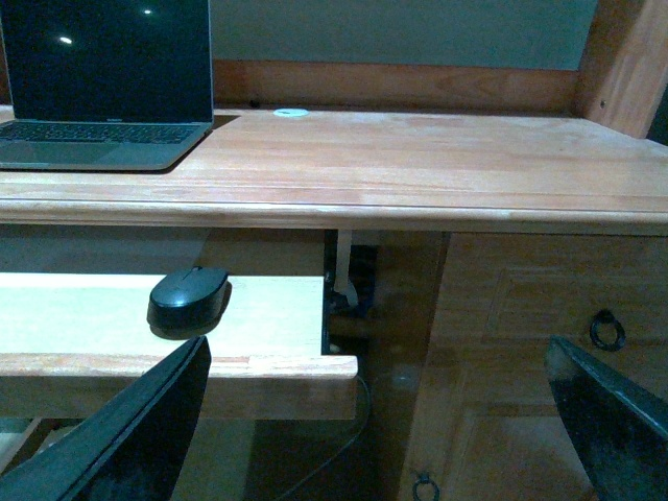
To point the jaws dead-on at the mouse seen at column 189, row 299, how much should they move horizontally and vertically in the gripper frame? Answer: 0.128 m to the left; 0.133 m down
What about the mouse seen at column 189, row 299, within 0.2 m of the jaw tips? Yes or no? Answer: no
